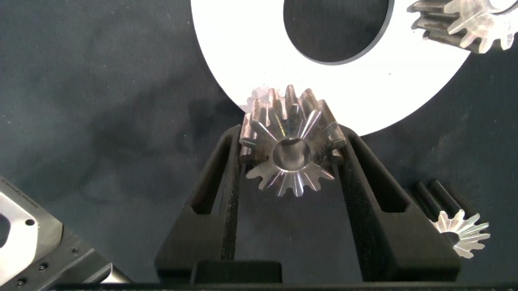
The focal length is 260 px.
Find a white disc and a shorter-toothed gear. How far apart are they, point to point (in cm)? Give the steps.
White disc: at (375, 87), depth ≈ 13.9 cm
Shorter-toothed gear: at (463, 227), depth ≈ 15.2 cm
Difference across the image ≈ 9.7 cm
Depth difference = 15.2 - 13.9 = 1.3 cm
Distance = sqrt(difference across the image^2 + depth difference^2) = sqrt(9.7^2 + 1.3^2) = 9.8 cm
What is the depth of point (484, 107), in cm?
14.7
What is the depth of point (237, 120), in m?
0.16
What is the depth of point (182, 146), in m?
0.17
